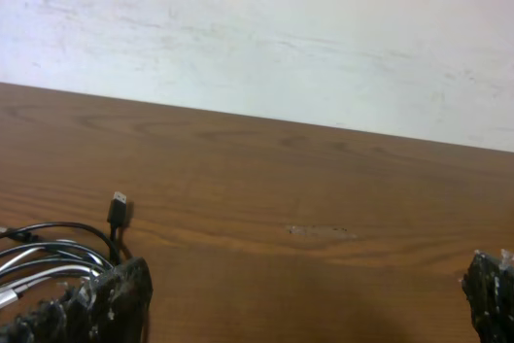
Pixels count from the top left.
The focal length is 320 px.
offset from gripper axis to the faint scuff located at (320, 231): Right: 19 mm, down: 139 mm.
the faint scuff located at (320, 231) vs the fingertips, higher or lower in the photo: Higher.
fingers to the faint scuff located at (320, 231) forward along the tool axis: 230 mm.
